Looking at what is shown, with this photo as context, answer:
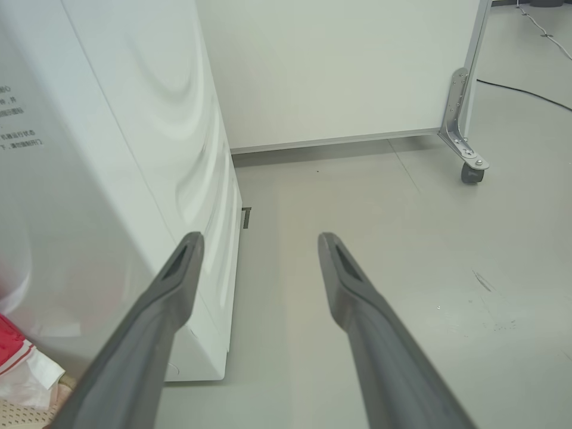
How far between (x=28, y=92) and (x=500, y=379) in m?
0.643

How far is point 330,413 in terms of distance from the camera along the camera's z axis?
42.3cm

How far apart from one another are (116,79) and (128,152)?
0.192ft

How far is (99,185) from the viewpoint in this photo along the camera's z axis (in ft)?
0.640

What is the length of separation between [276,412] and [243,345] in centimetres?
12.6

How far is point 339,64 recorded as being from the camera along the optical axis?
790 millimetres

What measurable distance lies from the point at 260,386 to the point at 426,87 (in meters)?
0.831

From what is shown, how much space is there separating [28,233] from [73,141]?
0.107m

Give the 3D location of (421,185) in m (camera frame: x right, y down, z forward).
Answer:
(0.359, -0.079, 0.851)

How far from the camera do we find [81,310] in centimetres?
28.6

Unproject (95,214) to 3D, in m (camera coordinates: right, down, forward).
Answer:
(-0.148, -0.001, 0.208)

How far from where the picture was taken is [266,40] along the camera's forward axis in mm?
742

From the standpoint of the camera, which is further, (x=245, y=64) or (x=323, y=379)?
(x=245, y=64)

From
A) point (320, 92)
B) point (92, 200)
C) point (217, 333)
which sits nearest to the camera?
point (92, 200)

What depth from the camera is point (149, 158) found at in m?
0.271

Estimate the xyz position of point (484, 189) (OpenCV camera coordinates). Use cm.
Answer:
(50.2, -6.2, 81.7)

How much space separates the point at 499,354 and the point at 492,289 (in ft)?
0.444

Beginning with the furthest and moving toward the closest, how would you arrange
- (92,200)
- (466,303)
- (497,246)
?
(497,246) > (466,303) > (92,200)

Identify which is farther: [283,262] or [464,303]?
[283,262]

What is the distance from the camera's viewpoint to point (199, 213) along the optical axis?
415mm

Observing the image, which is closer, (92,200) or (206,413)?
(92,200)

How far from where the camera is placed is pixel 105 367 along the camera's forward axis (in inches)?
2.20

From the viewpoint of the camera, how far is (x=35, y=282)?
0.823 ft
